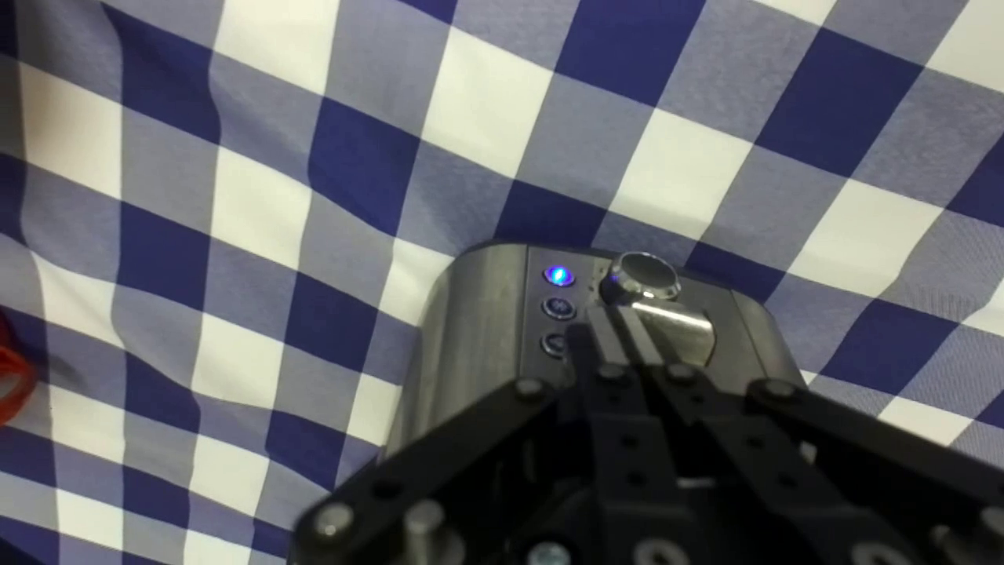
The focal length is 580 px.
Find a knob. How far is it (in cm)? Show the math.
Position in the image: (639, 279)
Endpoints: (602, 280), (676, 273)
Apparent size = sqrt((676 - 602)^2 + (280 - 273)^2) = 74 px
Real size: about 2.6 cm
Distance = focal length * real size / apparent size = 580 * 2.6 / 74 = 20.4 cm
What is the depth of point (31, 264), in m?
0.281
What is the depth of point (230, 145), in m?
0.244
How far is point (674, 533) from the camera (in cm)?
7.5
